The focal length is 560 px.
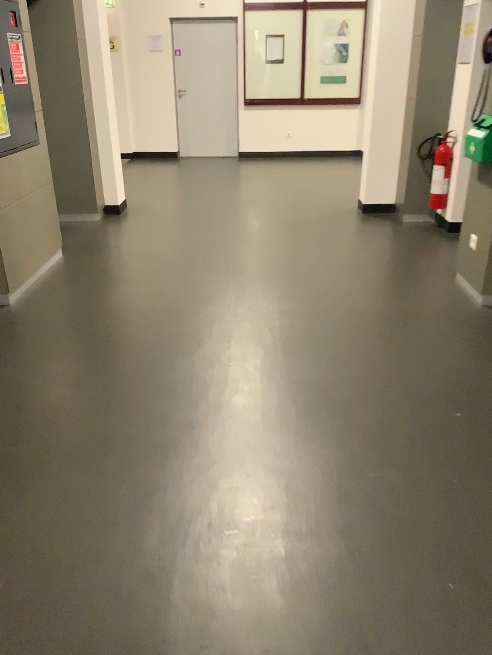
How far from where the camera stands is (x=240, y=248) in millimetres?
4596

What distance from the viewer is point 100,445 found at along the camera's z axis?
2247mm

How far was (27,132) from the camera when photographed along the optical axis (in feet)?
11.7

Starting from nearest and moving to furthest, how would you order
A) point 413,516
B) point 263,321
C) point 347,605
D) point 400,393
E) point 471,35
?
point 347,605 → point 413,516 → point 400,393 → point 263,321 → point 471,35

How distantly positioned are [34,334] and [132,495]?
4.95ft

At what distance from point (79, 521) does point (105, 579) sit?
10.8 inches

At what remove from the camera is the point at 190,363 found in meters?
2.84

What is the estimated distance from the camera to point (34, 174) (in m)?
3.65

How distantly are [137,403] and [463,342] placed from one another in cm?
176

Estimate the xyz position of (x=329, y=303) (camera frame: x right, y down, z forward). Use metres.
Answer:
(0.53, -0.15, 3.54)

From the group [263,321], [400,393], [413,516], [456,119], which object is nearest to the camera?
[413,516]

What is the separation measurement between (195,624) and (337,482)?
0.73 m

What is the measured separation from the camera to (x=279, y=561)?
1711 millimetres

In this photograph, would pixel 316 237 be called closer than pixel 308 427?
No

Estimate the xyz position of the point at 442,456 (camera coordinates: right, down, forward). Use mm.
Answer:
(761, 497, 2165)

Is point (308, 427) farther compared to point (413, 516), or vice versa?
point (308, 427)

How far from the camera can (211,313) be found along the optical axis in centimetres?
340

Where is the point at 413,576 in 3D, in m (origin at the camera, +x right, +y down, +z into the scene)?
(0.50, 0.74, 1.66)

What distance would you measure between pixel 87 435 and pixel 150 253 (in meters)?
2.40

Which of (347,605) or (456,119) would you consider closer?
(347,605)

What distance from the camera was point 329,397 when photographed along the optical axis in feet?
8.36

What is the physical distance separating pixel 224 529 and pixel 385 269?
2.79m

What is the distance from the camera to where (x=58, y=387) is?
2637 mm
